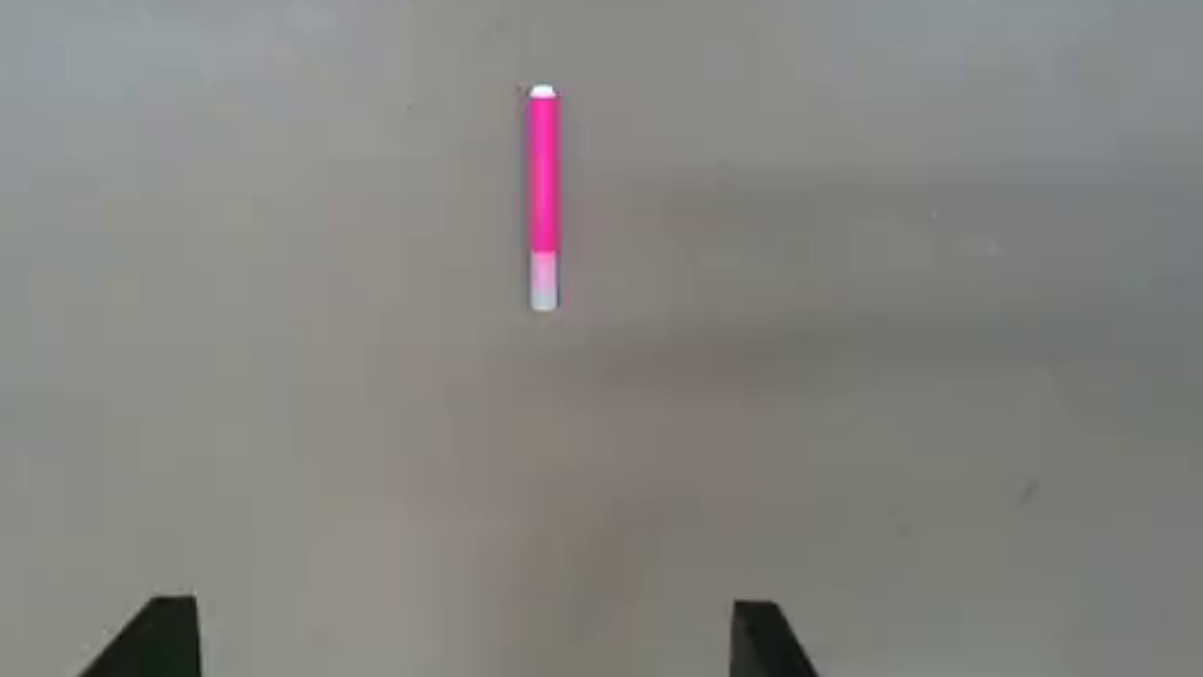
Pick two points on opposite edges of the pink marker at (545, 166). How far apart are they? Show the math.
Actual size ≈ 13.3 cm
Edges: (545, 85), (545, 310)
Size in pixels = 310 − 85 = 225 px
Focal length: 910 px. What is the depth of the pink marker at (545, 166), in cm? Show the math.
Distance = focal length × actual size / size in pixels = 910 × 13.3 / 225 = 53.8 cm
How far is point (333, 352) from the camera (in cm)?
56.9
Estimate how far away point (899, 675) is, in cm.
63.7
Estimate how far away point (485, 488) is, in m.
0.594
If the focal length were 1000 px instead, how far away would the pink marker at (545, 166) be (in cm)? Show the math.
Distance = focal length × actual size / size in pixels = 1000 × 13.3 / 225 = 59.1 cm
